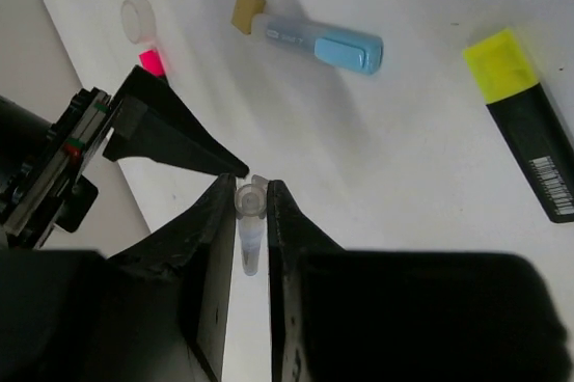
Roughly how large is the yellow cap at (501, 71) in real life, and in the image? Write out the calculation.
Physical size ≈ 3.1 cm
Edge pixels: (486, 39), (513, 94)
Apparent size = √((513 - 486)² + (94 - 39)²) = 61 px
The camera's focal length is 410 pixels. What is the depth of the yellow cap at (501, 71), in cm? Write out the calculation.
Distance from the camera = focal length · physical size / apparent size = 410 · 3.1 / 61 = 20.8 cm
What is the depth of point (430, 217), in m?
0.281
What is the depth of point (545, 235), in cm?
23.0
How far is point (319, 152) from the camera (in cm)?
34.1
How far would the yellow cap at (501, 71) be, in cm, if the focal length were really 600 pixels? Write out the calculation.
Distance from the camera = focal length · physical size / apparent size = 600 · 3.1 / 61 = 30.5 cm
